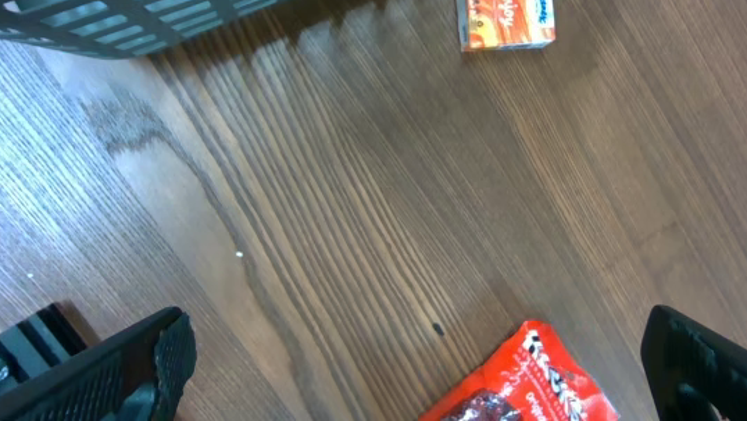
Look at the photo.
Give the distance from the end effector fingertips to the small orange box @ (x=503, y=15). 0.302 m
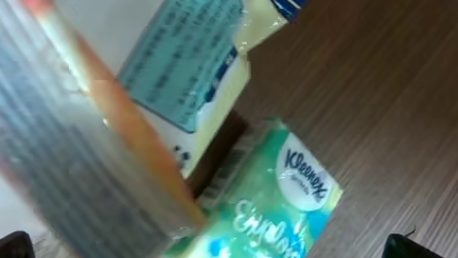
Give the distance from the end effector fingertips to the green tissue pack @ (x=284, y=219). 0.066 m
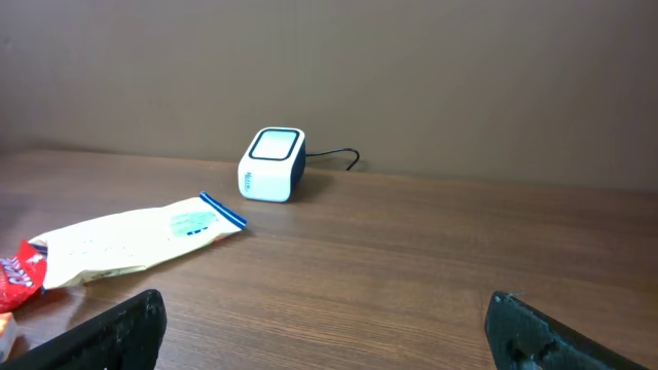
Give the distance from the end effector fingertips to the scanner. 0.435 m
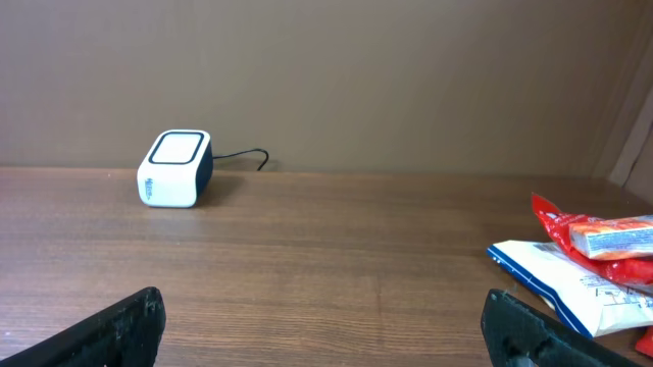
Give the distance from the end effector fingertips to the packets. 0.345 m
